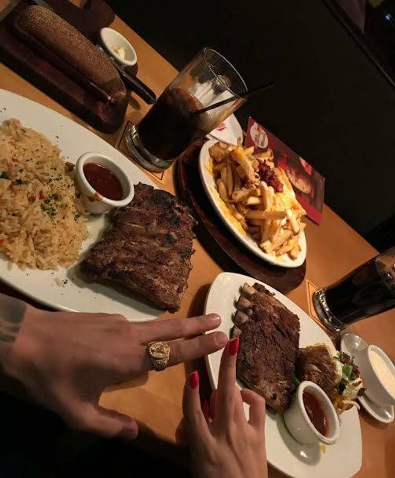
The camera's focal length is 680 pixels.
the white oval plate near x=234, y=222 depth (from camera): 90.3 centimetres
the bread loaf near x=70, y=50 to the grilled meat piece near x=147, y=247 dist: 26.9 centimetres
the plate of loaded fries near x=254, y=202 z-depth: 91.3 centimetres
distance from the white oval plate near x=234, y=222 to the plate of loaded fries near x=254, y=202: 4.1 centimetres
